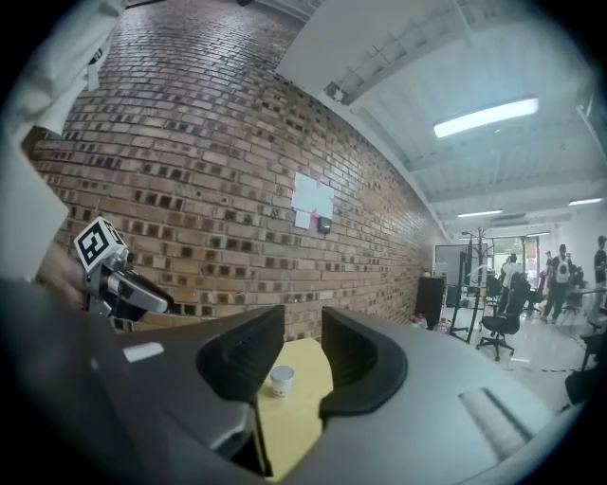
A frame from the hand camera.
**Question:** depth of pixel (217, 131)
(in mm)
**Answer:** 555mm

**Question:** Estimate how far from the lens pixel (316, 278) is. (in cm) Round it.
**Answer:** 82cm

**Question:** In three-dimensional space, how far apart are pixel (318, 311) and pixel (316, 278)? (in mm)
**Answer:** 212mm

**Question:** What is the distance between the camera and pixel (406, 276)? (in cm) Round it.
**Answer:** 159cm

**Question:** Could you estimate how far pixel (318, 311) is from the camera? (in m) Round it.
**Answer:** 0.81m

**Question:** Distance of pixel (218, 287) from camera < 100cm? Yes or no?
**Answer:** yes

